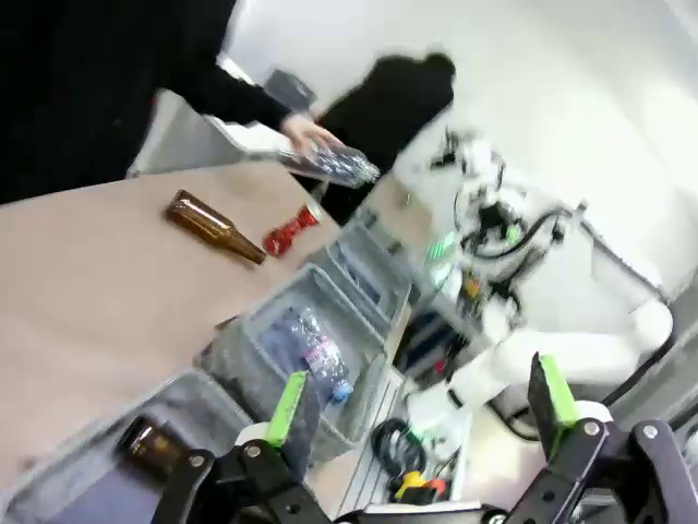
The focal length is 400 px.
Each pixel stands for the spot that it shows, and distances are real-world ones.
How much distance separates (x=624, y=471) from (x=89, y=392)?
448mm

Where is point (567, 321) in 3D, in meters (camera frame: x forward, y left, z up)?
(3.086, -1.914, -0.467)

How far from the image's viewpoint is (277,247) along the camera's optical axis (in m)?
0.776

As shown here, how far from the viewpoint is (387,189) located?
2.366 m

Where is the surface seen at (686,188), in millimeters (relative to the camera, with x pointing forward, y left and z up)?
(2341, -2769, 656)

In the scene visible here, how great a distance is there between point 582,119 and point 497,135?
2.409ft

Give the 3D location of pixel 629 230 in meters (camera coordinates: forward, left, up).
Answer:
(2.784, -2.405, 0.320)

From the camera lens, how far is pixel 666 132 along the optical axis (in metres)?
2.057

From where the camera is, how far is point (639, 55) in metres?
1.697

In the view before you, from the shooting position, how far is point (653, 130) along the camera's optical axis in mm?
2200

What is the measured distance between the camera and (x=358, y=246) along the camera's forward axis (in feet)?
3.348

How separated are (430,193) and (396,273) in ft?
7.115

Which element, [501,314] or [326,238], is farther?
[501,314]

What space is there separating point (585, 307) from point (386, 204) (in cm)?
214.9

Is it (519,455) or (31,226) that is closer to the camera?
(31,226)

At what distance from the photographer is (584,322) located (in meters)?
3.043

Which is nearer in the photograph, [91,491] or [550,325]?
[91,491]

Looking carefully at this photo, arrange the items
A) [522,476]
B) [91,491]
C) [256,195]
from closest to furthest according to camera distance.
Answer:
[91,491], [256,195], [522,476]

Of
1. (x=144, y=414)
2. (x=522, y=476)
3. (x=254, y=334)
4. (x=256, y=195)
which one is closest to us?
(x=144, y=414)

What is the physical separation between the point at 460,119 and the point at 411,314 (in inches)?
70.36

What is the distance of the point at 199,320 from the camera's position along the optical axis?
0.538 metres

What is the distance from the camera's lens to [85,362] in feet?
1.184

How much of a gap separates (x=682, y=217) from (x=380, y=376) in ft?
11.486
